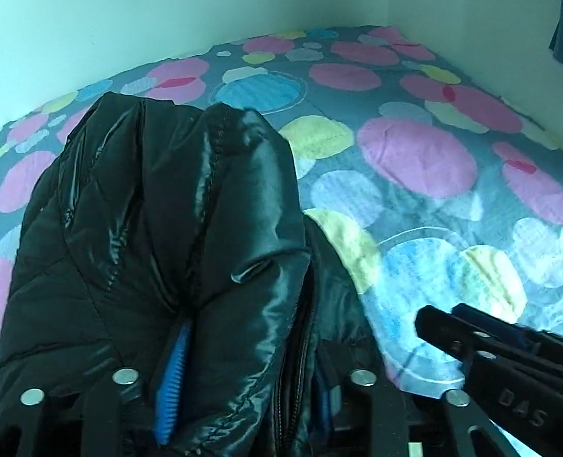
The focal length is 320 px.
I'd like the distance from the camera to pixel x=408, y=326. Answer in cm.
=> 22.9 centimetres
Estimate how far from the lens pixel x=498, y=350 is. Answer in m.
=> 0.099 metres
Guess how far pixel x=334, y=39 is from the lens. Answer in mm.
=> 703 millimetres
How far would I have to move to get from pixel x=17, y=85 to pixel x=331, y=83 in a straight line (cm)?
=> 75.0 centimetres
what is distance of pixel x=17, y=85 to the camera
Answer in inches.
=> 21.1 inches
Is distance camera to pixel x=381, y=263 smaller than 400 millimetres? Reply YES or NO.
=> YES
